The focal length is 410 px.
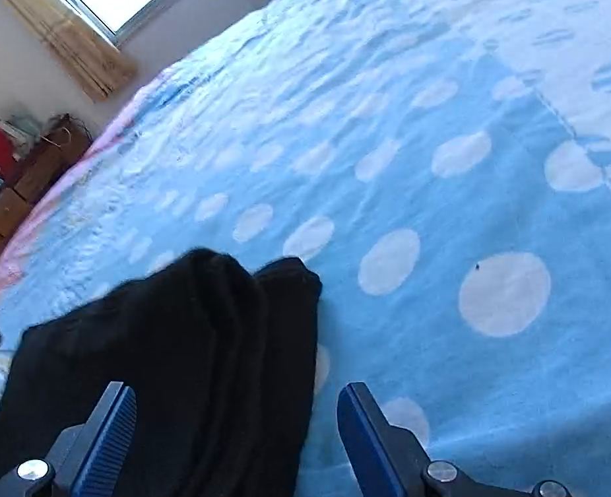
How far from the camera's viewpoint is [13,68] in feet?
6.873

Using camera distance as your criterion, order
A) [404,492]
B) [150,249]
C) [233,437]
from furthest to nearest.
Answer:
[150,249]
[233,437]
[404,492]

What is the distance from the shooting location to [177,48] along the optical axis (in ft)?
7.090

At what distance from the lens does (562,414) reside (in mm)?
79

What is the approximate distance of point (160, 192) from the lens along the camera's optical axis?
0.416 metres

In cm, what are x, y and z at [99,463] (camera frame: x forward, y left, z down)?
(7.5, 4.6, 4.9)

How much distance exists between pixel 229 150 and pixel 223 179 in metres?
0.054

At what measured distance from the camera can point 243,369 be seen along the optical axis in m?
0.139

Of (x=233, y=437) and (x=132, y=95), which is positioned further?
(x=132, y=95)

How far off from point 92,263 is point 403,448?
40.2 cm

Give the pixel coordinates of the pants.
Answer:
(190, 412)

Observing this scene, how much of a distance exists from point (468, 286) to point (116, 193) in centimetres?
53.0

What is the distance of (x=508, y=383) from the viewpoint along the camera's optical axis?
3.77 inches

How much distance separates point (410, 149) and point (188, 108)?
1.751 ft

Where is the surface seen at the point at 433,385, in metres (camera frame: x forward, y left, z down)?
(0.112, -0.039, 0.039)

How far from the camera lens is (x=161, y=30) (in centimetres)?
208.0

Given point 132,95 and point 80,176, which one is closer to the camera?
point 80,176

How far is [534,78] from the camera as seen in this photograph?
169mm
